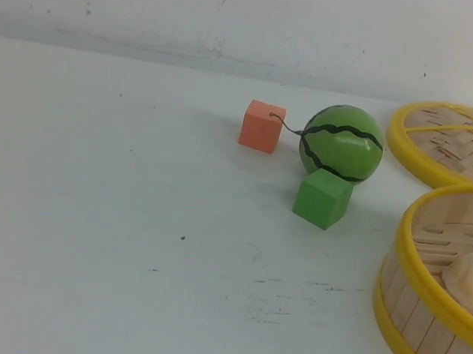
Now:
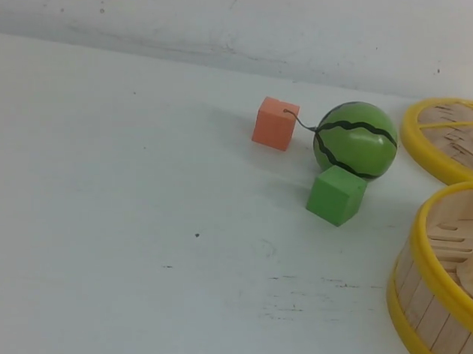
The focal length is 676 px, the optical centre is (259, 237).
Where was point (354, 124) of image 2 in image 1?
[340, 128]
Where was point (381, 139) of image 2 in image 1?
[366, 142]
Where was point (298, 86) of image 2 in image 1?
[285, 89]
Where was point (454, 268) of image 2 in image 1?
[439, 271]
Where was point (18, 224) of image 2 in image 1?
[2, 227]
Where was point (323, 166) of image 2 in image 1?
[309, 169]
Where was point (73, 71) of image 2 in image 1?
[59, 73]
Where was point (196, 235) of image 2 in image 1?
[182, 238]
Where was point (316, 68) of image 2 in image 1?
[303, 71]
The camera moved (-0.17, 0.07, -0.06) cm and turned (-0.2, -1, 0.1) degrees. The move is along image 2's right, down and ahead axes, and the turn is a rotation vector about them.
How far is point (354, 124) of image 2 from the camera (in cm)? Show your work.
Match in image 1: (340, 128)
Lens distortion: small
With the camera's turn undone = (340, 128) rotated by (0.2, 1, -0.1) degrees = (352, 125)
Parallax in x = 352 − 354 = -2 px, too small to triangulate
Depth by eye ≈ 60.0 cm
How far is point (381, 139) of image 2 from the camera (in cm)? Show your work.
Match in image 1: (366, 142)
Lens distortion: small
With the camera's turn undone = (366, 142) rotated by (0.2, 1, -0.1) degrees = (378, 139)
Parallax in x = 378 − 381 = -3 px, too small to triangulate
Depth by eye ≈ 60.1 cm
